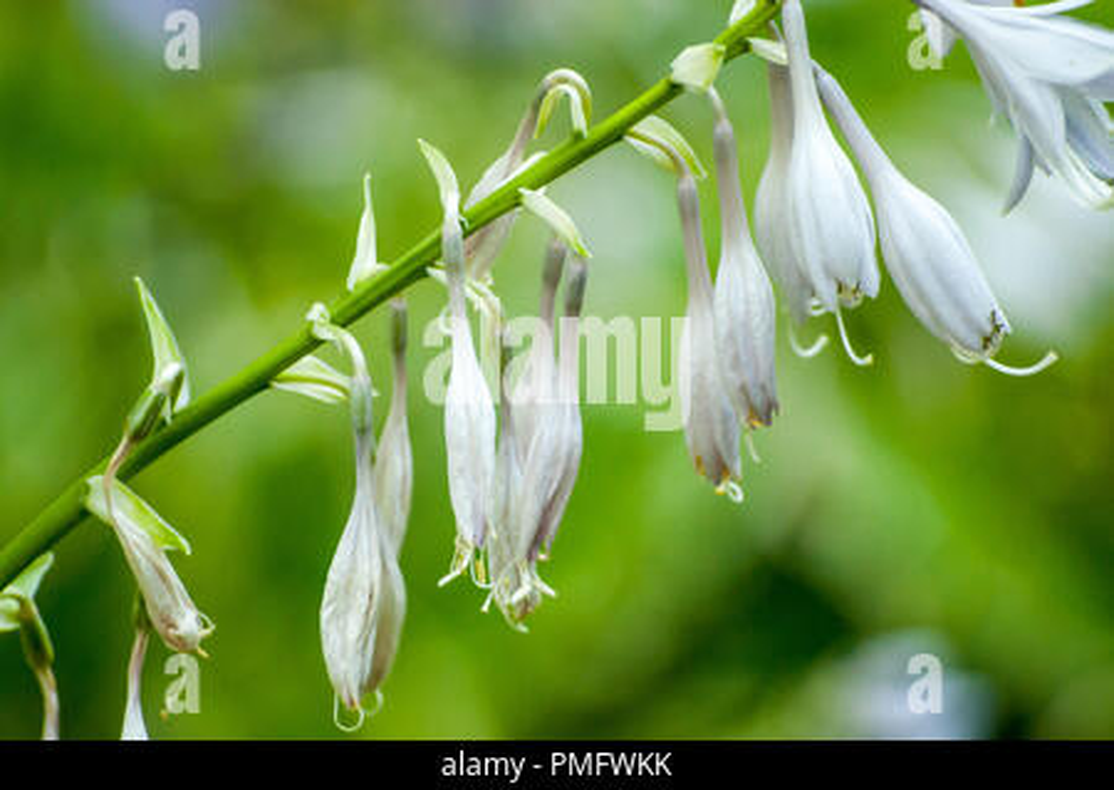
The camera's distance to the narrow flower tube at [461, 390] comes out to 21.5 centimeters.
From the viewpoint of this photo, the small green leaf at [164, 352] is 22.6 centimeters away.
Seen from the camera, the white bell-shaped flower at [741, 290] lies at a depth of 21.2 centimeters.
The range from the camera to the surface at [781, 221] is 20.7 centimeters.
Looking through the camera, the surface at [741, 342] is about 21.0 centimeters away.
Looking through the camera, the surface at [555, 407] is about 22.0 centimeters away.
